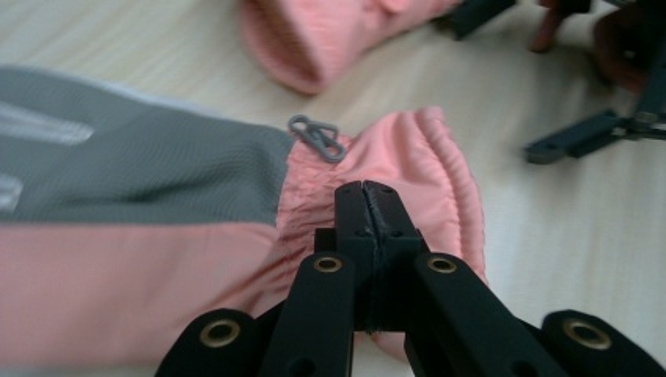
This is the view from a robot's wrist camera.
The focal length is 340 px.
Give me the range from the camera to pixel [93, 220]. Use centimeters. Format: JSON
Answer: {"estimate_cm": 12.2}
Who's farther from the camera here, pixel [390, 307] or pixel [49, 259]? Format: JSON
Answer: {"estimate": "pixel [49, 259]"}
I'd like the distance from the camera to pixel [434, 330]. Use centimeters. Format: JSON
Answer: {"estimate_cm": 6.3}
